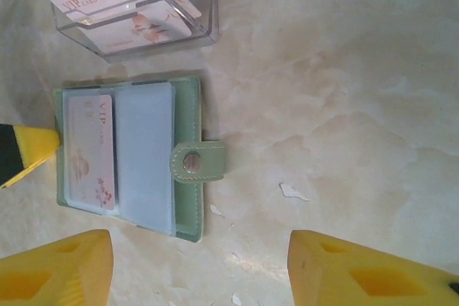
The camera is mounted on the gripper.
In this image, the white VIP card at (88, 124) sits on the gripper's left.
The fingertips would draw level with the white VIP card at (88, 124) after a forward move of 177 millimeters.
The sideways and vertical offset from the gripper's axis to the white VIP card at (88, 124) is 87 millimeters to the left and 55 millimeters down.
